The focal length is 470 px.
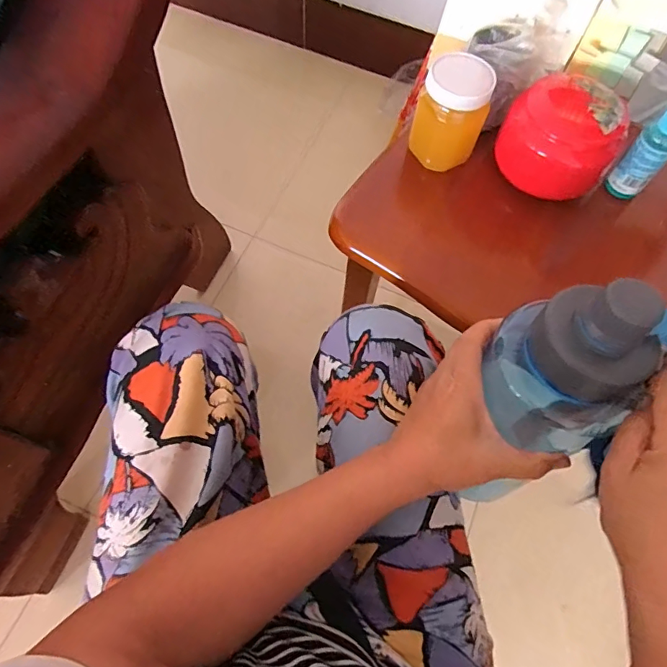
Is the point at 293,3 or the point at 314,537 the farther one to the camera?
the point at 293,3

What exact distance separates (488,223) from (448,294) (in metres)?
0.111

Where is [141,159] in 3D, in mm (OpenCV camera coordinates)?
(-256, -232, 622)

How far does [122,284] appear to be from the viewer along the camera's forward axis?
647 millimetres

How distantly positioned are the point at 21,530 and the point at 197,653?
0.442m

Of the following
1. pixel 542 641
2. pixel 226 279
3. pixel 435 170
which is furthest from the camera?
pixel 226 279

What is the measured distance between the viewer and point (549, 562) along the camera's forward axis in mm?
769

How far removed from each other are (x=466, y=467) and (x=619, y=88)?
19.99 inches

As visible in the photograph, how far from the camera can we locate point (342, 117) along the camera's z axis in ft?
3.710

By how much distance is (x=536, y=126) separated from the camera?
20.02 inches

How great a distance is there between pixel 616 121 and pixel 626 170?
0.076 m

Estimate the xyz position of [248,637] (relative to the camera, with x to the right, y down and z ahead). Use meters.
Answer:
(-0.059, 0.212, 0.333)

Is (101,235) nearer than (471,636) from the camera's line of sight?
No

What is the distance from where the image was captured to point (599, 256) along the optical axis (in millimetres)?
516

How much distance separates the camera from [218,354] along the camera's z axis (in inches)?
16.64

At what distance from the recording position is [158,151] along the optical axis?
646 millimetres

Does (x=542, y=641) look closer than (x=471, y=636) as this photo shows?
No

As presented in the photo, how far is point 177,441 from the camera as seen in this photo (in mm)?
397

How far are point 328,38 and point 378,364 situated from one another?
1189 millimetres

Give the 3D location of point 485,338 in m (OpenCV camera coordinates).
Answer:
(0.118, 0.004, 0.364)

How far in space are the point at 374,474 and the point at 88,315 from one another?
0.454 metres

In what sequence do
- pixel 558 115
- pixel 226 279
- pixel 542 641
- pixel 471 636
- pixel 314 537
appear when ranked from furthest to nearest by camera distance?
pixel 226 279, pixel 542 641, pixel 558 115, pixel 471 636, pixel 314 537

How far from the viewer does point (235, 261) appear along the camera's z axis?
3.250ft
